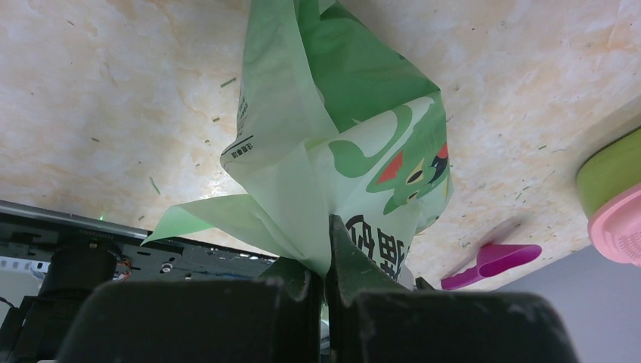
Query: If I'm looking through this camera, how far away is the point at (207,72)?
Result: 25.3 cm
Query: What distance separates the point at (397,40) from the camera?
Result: 26.0 cm
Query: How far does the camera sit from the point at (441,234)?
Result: 53.2 cm
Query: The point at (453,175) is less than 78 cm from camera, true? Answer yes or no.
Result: Yes
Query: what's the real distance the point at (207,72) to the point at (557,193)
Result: 52.1 cm
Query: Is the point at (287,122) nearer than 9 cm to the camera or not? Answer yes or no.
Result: No
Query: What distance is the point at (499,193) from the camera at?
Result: 46.4 cm
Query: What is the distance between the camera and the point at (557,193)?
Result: 49.7 cm
